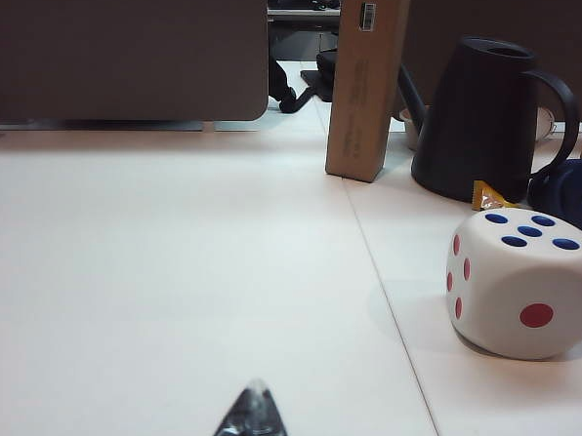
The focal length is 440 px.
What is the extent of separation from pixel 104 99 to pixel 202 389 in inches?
22.41

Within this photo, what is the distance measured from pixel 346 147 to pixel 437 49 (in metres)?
0.250

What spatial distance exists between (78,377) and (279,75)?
687 millimetres

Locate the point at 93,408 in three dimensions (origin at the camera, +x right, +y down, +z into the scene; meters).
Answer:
(-0.117, 0.113, 0.267)

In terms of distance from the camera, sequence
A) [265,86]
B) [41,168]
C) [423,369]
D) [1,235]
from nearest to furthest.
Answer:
[423,369] < [1,235] < [41,168] < [265,86]

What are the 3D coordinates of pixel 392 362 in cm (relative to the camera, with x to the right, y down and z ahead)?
(6.9, 9.9, 30.3)

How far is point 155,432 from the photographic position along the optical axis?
0.254 m

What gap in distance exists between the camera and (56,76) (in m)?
0.684

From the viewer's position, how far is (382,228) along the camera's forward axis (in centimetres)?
47.1

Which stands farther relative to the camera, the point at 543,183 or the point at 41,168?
the point at 41,168

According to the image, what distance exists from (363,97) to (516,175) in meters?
0.199

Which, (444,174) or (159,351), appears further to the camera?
(444,174)

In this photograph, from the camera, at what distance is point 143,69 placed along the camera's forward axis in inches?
26.93

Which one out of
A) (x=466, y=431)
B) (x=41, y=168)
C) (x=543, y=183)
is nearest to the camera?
(x=466, y=431)

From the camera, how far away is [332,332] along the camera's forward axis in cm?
32.9

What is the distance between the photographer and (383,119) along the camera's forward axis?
54.7cm

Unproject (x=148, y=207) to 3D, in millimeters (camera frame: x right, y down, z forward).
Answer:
(-159, -12, 501)

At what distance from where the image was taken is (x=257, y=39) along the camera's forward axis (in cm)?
66.9

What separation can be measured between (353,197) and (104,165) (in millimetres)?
337

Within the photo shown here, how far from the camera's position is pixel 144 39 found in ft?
2.169

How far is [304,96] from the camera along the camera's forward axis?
0.924 metres

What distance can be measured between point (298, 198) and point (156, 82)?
329 millimetres

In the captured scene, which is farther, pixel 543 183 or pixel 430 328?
pixel 543 183
